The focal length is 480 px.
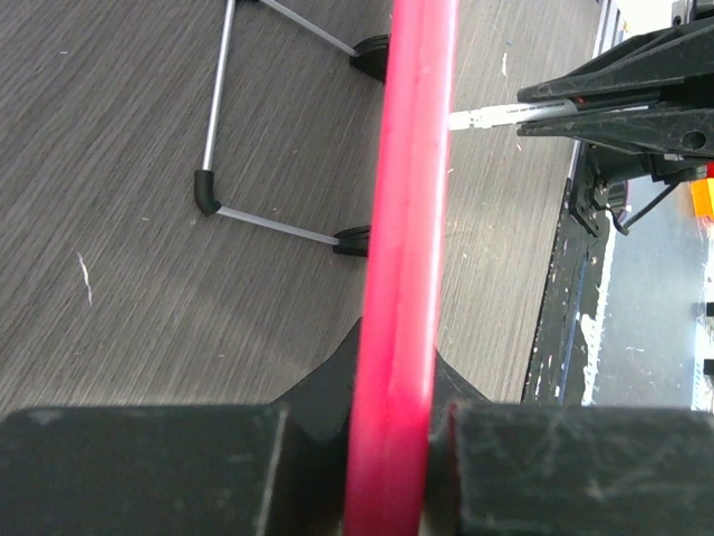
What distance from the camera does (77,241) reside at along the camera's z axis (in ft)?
0.80

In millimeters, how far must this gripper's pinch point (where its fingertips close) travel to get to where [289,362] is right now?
173

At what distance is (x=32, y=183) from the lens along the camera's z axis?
0.24 meters

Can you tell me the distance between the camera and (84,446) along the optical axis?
3.4 cm

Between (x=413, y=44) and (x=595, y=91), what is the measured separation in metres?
0.18

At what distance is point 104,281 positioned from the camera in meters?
0.25

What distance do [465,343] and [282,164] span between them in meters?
0.22

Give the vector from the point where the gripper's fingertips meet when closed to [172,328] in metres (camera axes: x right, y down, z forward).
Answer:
(-0.108, 0.014, 0.119)

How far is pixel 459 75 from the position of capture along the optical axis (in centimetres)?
45.5

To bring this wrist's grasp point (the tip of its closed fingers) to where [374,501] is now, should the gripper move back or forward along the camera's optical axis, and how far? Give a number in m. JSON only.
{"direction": "back", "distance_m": 0.090}

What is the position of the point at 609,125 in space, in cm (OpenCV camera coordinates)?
(11.9, -6.7, 21.8)

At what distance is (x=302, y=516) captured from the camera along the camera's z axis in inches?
1.60

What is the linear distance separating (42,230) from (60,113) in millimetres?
59

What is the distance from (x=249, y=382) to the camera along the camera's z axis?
0.29 meters

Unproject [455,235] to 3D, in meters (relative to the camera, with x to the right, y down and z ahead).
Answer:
(0.089, -0.029, 0.425)

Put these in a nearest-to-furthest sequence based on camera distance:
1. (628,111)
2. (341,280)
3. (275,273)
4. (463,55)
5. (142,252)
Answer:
(628,111), (142,252), (275,273), (341,280), (463,55)

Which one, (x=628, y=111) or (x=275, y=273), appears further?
(x=275, y=273)

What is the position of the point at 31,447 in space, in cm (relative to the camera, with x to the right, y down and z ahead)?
(-2.2, 1.2, 3.4)

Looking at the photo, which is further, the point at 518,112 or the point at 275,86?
the point at 275,86

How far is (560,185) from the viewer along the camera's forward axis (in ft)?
1.82

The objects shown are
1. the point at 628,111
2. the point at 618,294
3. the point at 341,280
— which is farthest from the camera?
the point at 618,294

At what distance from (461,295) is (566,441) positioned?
1.302ft

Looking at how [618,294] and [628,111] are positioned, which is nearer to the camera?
[628,111]

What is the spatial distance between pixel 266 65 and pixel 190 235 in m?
0.13

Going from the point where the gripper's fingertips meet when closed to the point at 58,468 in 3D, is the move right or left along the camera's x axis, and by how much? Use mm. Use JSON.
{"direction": "left", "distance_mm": 28}

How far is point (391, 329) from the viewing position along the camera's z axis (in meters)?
0.07

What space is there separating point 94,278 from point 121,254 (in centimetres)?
1.8
